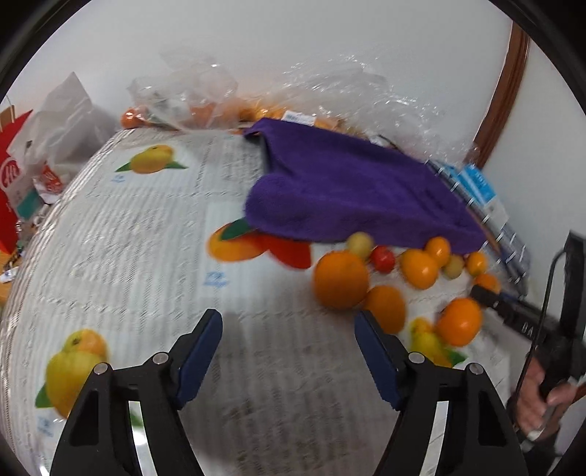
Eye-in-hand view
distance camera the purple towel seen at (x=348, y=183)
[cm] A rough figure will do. 27 centimeters.
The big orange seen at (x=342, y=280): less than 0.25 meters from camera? Yes.
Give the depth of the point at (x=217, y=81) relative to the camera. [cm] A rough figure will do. 20 centimeters.
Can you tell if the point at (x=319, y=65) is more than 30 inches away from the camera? No.
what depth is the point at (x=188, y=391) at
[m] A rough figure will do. 0.06 meters.
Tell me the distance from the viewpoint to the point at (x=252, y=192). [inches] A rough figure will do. 6 inches.
